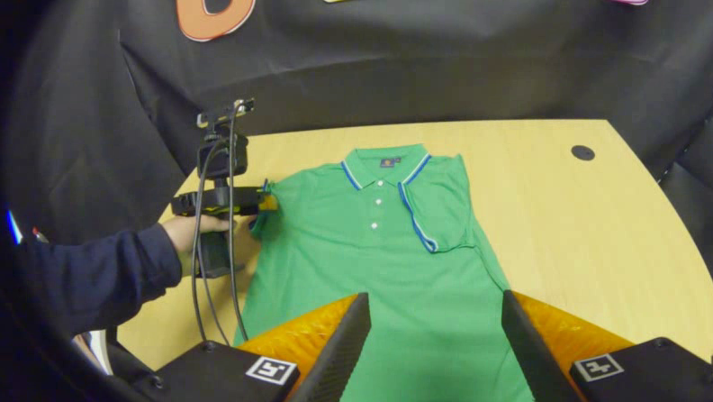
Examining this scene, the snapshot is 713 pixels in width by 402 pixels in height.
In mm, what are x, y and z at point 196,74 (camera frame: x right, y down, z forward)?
(-486, -373, 661)

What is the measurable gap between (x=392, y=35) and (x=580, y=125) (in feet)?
1.692

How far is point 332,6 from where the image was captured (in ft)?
1.603

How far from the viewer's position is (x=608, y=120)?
511 millimetres

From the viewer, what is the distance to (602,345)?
0.212 ft

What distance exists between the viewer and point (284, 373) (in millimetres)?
75

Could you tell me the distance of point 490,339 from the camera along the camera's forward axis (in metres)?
0.290

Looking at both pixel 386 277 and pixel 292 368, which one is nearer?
pixel 292 368

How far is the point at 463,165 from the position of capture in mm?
526

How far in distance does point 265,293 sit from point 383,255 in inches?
7.81

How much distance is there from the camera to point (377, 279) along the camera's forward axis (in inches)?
15.50

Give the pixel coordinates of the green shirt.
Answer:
[385,292]

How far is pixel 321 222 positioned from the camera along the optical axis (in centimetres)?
50.1

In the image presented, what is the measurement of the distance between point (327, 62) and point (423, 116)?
0.277m

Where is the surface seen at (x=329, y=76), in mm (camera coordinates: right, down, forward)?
(-79, -323, 623)

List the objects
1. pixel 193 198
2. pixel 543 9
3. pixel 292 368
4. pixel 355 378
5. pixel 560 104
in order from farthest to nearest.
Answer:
1. pixel 560 104
2. pixel 543 9
3. pixel 193 198
4. pixel 355 378
5. pixel 292 368

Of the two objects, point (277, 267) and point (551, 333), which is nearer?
point (551, 333)

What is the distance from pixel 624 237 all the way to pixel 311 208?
54.7 cm
